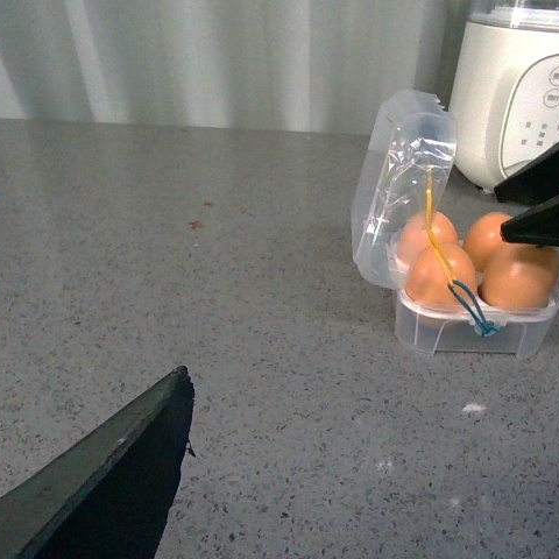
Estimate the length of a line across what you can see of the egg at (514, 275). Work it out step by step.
Real span ≈ 4.1 cm
Endpoints: (483, 272), (556, 280)
Apparent span = √((556 − 483)² + (280 − 272)²) = 73 px
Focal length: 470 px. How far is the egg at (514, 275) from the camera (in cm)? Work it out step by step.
Depth = focal length × real span / apparent span = 470 × 4.1 / 73 = 26.4 cm
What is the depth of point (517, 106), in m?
0.439
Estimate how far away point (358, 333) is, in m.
0.301
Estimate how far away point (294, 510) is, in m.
0.194
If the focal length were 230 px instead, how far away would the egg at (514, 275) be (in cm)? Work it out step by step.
Depth = focal length × real span / apparent span = 230 × 4.1 / 73 = 12.9 cm
